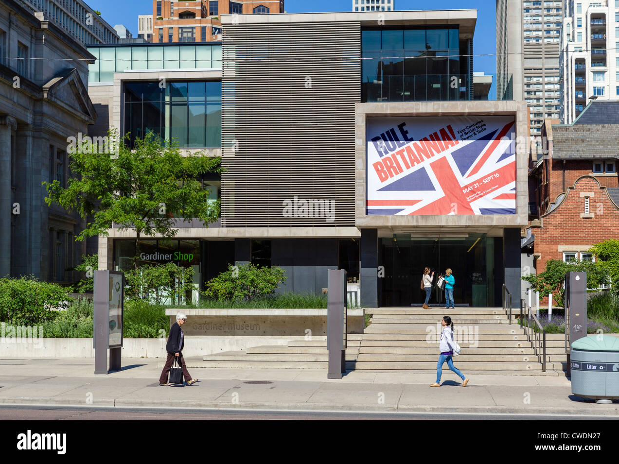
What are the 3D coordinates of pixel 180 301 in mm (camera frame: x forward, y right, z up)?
(28822, -5396, -2901)

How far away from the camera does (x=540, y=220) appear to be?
143 ft

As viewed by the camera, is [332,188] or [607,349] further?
[332,188]

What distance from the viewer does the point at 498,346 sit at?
2135cm

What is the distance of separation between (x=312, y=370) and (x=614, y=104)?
51156mm

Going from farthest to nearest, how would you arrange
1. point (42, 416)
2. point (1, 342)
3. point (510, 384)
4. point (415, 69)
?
1. point (415, 69)
2. point (1, 342)
3. point (510, 384)
4. point (42, 416)

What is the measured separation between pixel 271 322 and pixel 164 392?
350 inches

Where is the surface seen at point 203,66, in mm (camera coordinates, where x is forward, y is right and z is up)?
(48617, -7494, 11668)

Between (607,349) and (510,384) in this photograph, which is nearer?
(607,349)

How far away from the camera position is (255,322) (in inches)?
950

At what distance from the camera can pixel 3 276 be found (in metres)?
47.4

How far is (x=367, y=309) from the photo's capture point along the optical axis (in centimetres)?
2500

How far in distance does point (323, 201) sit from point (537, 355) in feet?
49.8

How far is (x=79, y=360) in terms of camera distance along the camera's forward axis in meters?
22.8

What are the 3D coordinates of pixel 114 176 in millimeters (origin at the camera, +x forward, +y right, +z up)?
(27851, -7862, 2235)

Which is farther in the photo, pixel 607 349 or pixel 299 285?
pixel 299 285

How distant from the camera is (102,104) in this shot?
6064 cm

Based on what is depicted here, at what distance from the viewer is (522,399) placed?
14.5m

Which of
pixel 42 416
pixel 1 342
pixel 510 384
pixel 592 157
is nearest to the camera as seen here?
pixel 42 416

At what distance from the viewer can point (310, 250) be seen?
3375 centimetres

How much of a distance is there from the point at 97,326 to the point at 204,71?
20.5 meters

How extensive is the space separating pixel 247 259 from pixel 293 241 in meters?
2.42
